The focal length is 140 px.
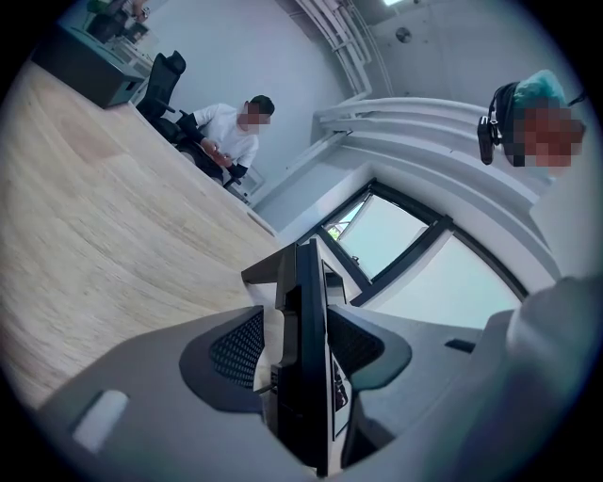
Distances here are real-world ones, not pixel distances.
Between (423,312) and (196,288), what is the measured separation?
1.250 metres

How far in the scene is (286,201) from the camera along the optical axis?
175.9 centimetres

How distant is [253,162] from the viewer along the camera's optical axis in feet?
6.279

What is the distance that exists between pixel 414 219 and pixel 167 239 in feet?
5.253

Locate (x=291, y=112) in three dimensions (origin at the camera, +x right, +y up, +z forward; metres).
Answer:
(-0.133, 1.829, 1.670)

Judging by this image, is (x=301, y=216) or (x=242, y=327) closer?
(x=242, y=327)

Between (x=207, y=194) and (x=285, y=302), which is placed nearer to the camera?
(x=285, y=302)

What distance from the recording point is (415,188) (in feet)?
3.342

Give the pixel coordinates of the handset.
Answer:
[305,377]

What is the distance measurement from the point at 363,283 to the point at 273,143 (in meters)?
2.135

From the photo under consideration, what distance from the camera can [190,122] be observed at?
648mm

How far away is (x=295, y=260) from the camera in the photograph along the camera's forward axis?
13.0cm

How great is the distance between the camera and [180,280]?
0.335 ft

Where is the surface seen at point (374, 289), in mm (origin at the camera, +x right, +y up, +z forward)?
(535, -372, 938)

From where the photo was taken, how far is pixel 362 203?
1.584m

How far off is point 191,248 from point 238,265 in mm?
71

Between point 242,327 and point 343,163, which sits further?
point 343,163

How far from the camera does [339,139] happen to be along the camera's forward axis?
171.3 cm
